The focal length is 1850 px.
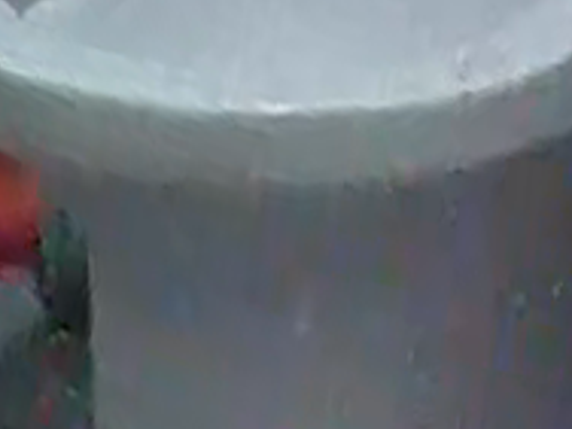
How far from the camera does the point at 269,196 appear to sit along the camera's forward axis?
2.614 feet

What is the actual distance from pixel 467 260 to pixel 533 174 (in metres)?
0.06

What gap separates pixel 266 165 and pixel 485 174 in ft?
0.31

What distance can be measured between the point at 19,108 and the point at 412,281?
7.80 inches

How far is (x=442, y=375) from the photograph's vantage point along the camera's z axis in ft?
3.12

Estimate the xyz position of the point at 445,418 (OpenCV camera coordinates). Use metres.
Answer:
(0.085, 0.108, 0.986)

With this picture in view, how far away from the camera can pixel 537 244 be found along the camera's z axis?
865 millimetres

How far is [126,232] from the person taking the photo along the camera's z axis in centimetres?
86.3

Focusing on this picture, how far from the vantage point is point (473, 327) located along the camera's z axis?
90.8 centimetres

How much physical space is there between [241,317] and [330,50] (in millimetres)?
330

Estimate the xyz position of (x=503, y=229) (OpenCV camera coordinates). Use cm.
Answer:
(9.8, 0.7, 83.7)

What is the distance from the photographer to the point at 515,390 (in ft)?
3.19

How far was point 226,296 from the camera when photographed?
35.12 inches

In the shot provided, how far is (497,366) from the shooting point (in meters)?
0.94

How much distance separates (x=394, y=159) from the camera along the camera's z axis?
0.77 meters

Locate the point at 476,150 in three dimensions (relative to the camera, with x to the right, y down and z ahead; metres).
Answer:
(0.080, -0.027, 0.773)

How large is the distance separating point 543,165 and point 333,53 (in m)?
0.41
